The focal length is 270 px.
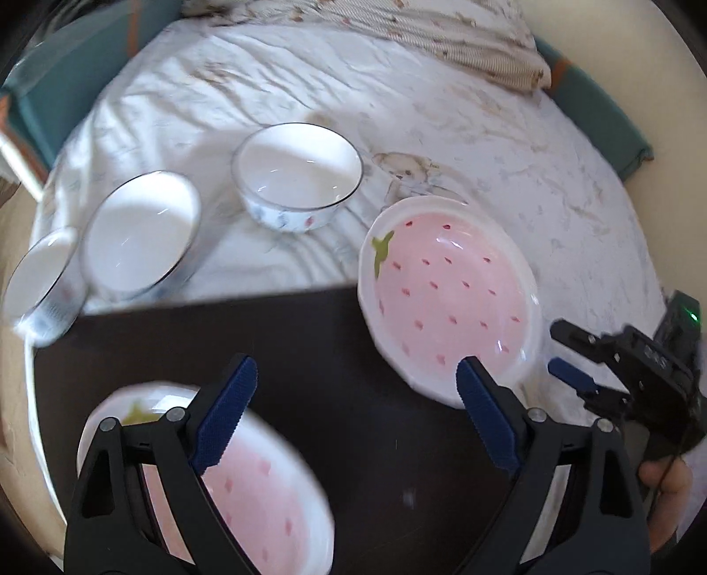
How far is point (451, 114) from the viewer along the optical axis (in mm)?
374

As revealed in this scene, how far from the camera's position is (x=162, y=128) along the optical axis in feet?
0.796

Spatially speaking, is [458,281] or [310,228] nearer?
[310,228]

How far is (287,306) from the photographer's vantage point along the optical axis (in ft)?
0.705

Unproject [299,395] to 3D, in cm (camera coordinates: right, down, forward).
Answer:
(-4.2, 8.4, 19.1)

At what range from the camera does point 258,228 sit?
0.235 metres

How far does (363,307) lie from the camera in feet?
0.627

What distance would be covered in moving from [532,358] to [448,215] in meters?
0.170

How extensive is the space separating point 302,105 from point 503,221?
1.004 ft

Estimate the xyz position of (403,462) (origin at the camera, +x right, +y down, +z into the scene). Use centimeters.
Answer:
(3.9, 14.5, 18.4)

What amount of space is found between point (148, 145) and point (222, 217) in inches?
6.81

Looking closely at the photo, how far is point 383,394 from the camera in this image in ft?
0.670

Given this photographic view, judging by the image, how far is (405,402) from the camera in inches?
8.07

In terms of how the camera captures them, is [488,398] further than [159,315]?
No

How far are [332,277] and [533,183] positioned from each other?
14.59 inches

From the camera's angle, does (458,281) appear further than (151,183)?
Yes

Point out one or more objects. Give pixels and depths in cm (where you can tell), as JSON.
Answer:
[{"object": "teal cushion", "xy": [592, 105]}, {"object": "rumpled duvet", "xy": [397, 26]}, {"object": "dark table", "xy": [335, 362], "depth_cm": 20.7}, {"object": "pink strawberry plate", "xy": [450, 301], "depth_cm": 24.5}]

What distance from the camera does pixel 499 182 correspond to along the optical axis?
0.327 metres
